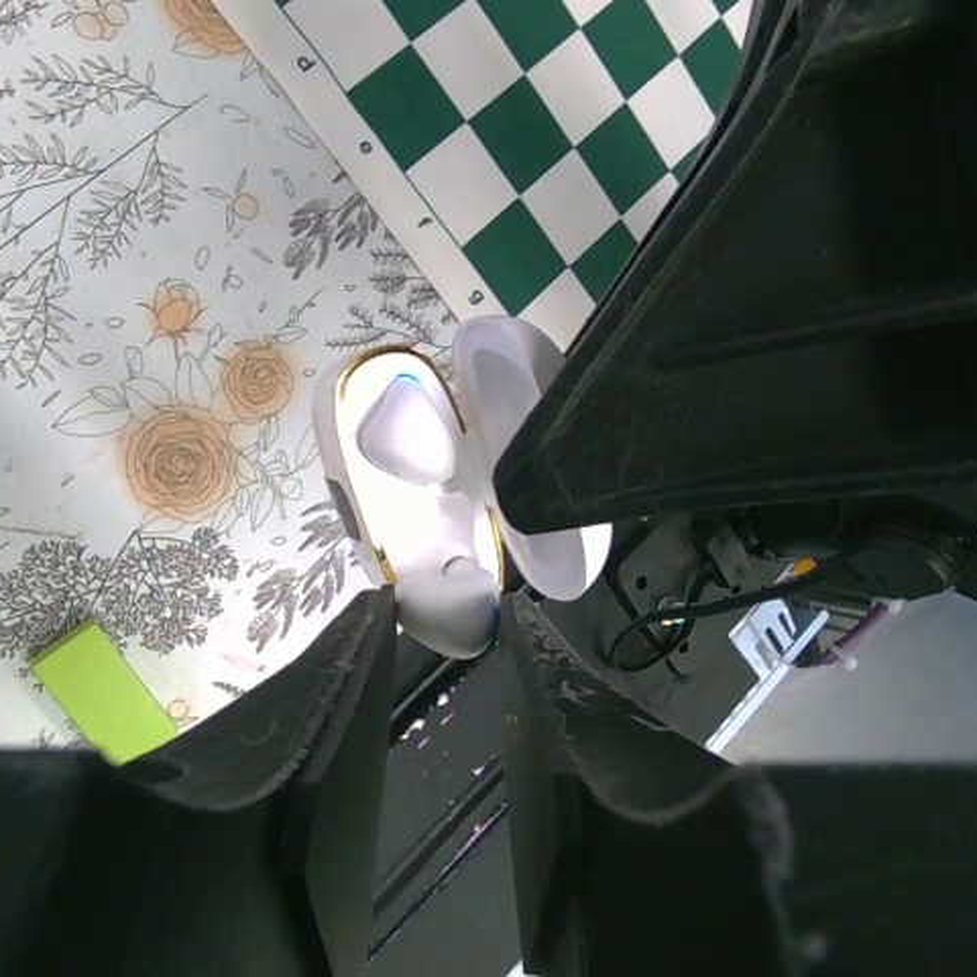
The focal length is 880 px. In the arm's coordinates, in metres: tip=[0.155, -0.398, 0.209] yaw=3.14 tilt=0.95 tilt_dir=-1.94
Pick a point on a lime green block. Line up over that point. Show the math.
Lime green block: pixel (102, 693)
Where the gripper would land: (432, 604)
Gap right in the image ~ -0.039 m
Gap up in the image ~ -0.051 m
Image right, in the arm's axes = (cos(yaw), sin(yaw)) = (cos(3.14), sin(3.14)) = (-1.000, 0.002)
Image up, in the arm's axes = (-sin(yaw), cos(yaw)) = (-0.002, -1.000)
Move = gap right * image right + gap up * image up = -0.039 * (-1.000, 0.002) + (-0.051) * (-0.002, -1.000) = (0.039, 0.051) m
Target = tip + move = (0.155, -0.398) + (0.039, 0.051) = (0.194, -0.347) m
Distance to move = sqrt(0.039**2 + 0.051**2) = 0.064 m
Already lined up (within 0.02 m)? 0.064 >= 0.02, so no
